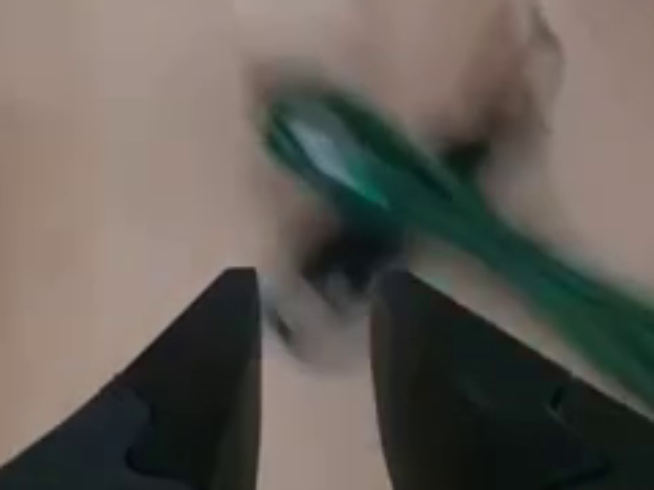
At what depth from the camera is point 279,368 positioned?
25.3 cm

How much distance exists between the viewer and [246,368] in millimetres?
81

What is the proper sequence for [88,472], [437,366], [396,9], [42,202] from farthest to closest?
[396,9]
[42,202]
[437,366]
[88,472]

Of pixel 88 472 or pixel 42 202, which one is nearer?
pixel 88 472

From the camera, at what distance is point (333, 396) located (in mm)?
253

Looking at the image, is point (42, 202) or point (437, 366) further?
point (42, 202)

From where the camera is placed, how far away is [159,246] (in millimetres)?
261

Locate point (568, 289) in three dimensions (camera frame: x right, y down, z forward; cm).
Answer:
(6.5, 1.2, 25.2)

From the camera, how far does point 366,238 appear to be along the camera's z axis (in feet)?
0.850

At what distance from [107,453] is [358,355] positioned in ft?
0.644

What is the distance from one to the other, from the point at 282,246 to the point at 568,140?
9.8 centimetres

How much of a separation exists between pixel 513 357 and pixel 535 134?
21.3cm

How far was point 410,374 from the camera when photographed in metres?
0.091

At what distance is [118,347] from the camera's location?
0.250 metres

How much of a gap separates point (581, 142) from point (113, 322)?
0.156 meters

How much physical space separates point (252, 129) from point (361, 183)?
49mm

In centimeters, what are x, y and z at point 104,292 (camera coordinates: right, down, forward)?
(-6.5, 1.4, 25.5)

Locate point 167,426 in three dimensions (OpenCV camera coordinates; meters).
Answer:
(-0.012, 0.014, 0.067)

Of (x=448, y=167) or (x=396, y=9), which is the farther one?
(x=396, y=9)

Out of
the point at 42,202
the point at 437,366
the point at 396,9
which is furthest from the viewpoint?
the point at 396,9

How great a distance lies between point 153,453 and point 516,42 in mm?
258

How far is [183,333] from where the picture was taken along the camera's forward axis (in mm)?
86

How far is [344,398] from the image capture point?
9.94 inches
